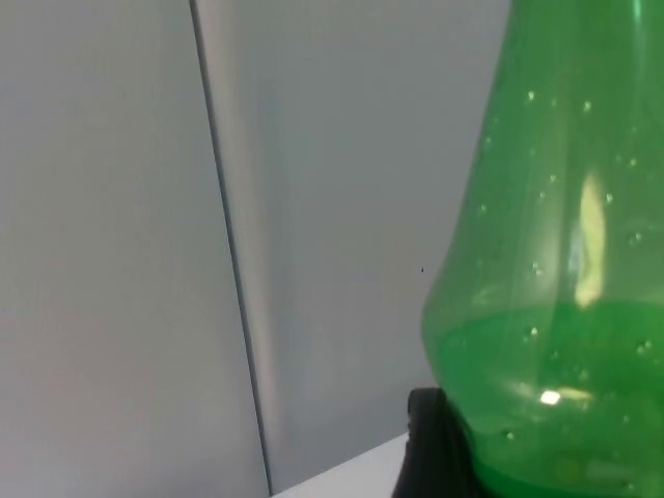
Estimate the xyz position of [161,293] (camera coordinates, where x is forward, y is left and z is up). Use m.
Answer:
(0.290, 0.079, -0.015)

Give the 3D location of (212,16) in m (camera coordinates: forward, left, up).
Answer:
(0.269, 0.052, 0.103)

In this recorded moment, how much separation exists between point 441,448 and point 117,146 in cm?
21.4

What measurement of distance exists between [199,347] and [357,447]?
0.126 metres

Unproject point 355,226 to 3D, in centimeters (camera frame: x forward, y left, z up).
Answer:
(33.6, -1.0, 1.8)

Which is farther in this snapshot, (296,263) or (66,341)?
(296,263)

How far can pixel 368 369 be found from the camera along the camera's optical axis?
0.369m

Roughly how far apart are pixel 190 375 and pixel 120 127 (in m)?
0.121

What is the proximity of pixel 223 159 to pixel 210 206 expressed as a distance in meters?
0.023

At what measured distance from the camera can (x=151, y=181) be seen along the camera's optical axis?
10.79 inches

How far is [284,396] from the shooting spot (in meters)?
0.342

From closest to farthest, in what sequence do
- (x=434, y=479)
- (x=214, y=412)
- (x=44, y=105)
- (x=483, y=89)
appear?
(x=434, y=479) < (x=44, y=105) < (x=214, y=412) < (x=483, y=89)

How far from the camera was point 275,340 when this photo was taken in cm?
32.9

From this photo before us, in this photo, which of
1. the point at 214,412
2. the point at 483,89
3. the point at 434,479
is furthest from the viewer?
the point at 483,89

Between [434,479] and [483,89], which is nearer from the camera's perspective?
[434,479]

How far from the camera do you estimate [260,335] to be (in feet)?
1.062

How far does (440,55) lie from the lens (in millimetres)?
332

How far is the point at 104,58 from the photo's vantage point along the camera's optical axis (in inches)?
9.91

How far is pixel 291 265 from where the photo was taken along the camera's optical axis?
0.322m

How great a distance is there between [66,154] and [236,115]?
0.240 feet

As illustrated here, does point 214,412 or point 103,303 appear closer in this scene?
point 103,303

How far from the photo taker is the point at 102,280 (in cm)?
27.4

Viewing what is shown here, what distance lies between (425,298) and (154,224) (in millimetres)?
170
